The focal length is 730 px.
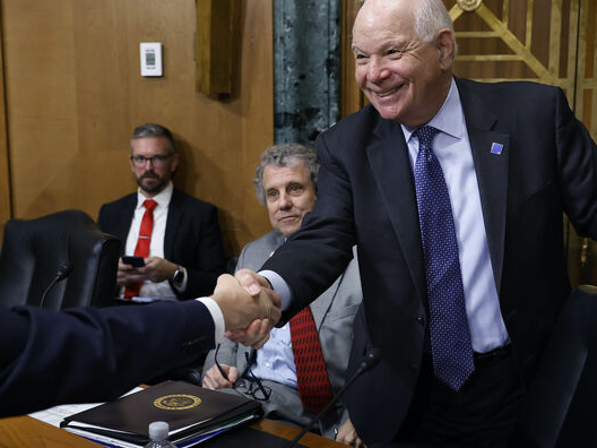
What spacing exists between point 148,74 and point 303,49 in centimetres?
84

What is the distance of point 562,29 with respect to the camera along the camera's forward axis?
304 cm

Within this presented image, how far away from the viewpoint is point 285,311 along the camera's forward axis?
170 cm

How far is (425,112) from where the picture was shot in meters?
1.83

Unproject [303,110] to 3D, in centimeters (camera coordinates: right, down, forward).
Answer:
(2, -51, 327)

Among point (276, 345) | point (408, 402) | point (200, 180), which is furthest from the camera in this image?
point (200, 180)

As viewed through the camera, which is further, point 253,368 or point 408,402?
point 253,368

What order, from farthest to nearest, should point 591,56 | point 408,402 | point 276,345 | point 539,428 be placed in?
1. point 591,56
2. point 276,345
3. point 408,402
4. point 539,428

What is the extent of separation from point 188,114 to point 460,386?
220 cm

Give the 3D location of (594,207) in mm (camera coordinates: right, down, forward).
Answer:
(708, -38, 1800)

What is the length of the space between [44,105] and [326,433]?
101 inches

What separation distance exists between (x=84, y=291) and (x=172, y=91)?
4.62 ft

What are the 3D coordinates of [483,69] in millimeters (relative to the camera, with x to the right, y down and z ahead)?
(770, -645, 3123)

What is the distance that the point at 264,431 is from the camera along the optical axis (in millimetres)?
1567

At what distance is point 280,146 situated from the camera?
9.25ft

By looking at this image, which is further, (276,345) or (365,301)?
(276,345)

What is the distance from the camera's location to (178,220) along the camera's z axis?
3.41m

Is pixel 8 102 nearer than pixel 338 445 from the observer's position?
No

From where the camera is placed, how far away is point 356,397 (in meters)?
1.95

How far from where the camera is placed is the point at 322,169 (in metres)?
1.98

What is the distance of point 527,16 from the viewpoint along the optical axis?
120 inches

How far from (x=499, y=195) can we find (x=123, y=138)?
7.98 feet

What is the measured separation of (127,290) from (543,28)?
2102 millimetres
